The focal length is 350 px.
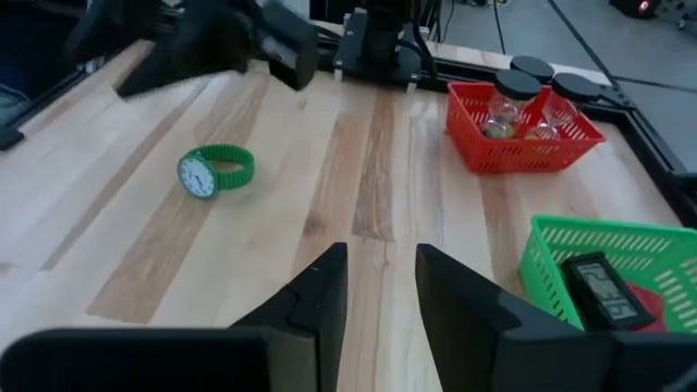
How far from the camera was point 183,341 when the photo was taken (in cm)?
3.6

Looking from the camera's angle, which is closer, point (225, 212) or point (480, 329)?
point (480, 329)

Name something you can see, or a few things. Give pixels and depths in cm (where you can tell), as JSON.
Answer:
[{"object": "green ribbed watch", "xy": [214, 172], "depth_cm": 32.1}, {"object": "red mesh bin", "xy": [512, 147]}]

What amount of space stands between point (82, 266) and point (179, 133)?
0.575 ft

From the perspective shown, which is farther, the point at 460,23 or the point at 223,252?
the point at 460,23

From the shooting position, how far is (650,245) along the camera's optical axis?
1.013 ft

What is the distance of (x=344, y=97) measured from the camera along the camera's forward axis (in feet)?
1.59

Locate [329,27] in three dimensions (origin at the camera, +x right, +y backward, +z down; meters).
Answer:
(-0.036, -0.628, -0.302)

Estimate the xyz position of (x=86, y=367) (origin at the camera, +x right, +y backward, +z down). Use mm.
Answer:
(-28, -37, 18)

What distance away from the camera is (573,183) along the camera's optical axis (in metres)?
0.42

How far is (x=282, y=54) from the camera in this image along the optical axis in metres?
0.22

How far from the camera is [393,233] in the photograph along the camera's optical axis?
33.5cm

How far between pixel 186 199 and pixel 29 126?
0.21 m

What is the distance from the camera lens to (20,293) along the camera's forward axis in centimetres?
25.6

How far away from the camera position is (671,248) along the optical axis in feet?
1.01

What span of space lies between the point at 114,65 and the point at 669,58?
13.934ft

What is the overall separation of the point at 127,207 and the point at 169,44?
0.588 ft

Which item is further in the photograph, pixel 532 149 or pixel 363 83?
pixel 363 83
